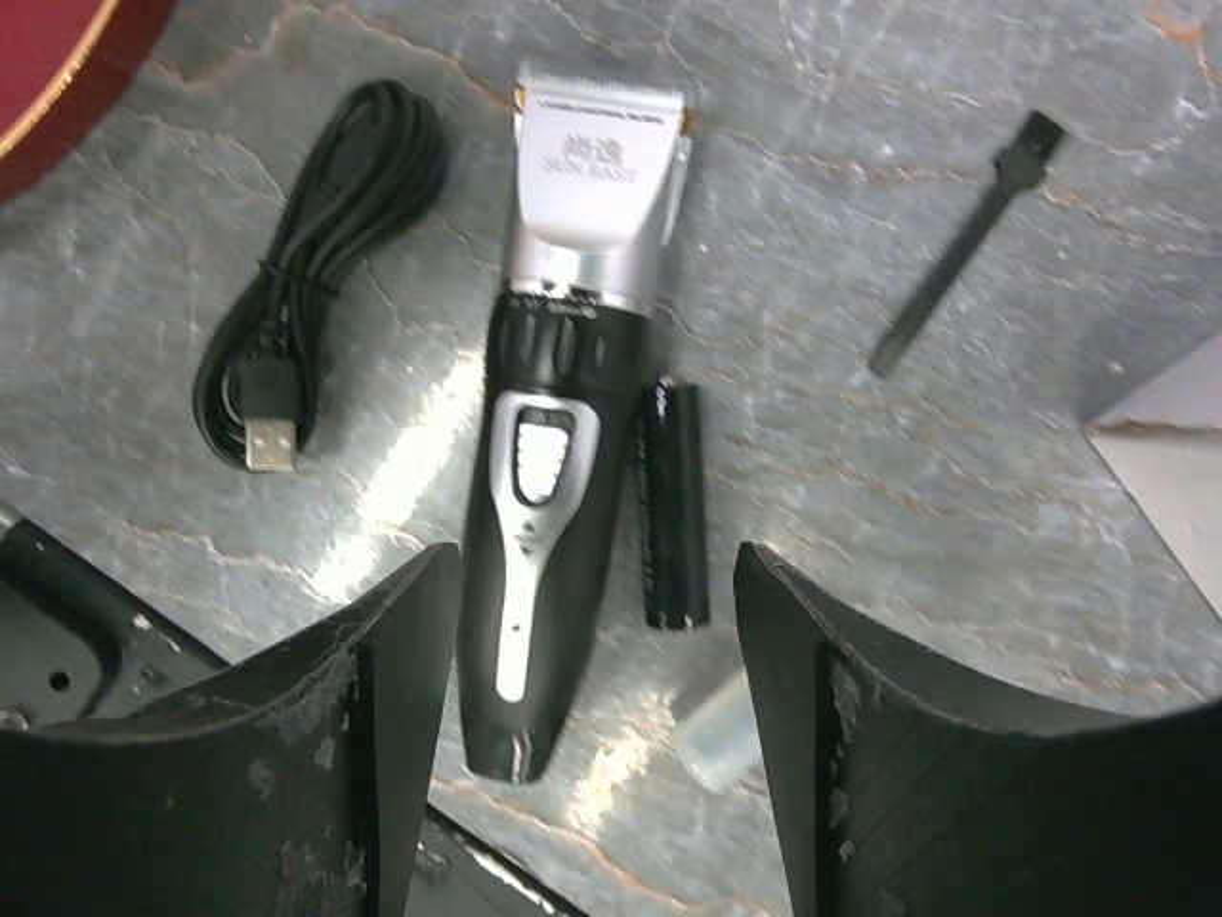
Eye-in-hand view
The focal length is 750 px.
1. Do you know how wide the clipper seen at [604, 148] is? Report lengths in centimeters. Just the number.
3.5
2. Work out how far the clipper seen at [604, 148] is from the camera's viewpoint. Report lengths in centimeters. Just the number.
17.6
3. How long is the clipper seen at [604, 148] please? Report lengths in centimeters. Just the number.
17.6
